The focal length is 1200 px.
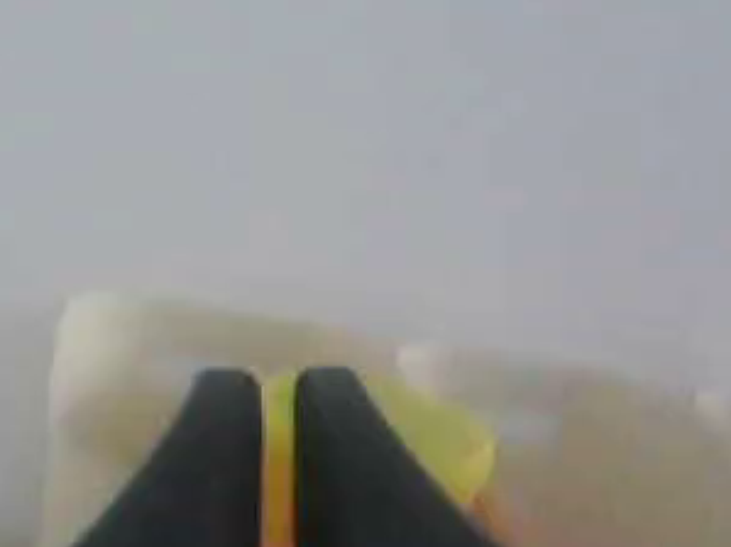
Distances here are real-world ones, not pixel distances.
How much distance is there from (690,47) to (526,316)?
0.182 meters

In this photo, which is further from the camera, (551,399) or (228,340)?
(551,399)

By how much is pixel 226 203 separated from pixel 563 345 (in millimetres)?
222

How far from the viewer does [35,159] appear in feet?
2.118

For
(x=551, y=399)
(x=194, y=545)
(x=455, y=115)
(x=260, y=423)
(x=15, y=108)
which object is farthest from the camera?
(x=551, y=399)

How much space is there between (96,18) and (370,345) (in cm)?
24.6

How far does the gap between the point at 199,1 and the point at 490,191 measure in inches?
7.90

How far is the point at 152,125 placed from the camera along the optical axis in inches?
25.78

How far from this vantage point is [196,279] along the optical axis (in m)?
0.681

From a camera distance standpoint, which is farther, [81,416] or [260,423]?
[81,416]

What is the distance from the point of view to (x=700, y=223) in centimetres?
73.3

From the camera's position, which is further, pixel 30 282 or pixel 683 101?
pixel 683 101

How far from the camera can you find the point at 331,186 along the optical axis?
68.4 centimetres

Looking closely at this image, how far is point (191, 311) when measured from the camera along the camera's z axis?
684 mm

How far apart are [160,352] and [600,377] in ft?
0.873

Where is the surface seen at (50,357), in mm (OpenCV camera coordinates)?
(-168, 45, 638)

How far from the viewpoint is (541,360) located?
736mm

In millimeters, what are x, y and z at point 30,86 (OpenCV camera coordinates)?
(-181, -101, 636)

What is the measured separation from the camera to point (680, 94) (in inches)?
27.95

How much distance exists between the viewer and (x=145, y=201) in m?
0.664

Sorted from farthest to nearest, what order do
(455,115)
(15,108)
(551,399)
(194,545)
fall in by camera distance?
(551,399) > (455,115) > (15,108) > (194,545)

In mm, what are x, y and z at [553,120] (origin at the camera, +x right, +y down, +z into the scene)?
(109, -89, 700)

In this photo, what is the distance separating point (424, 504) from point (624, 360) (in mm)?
673
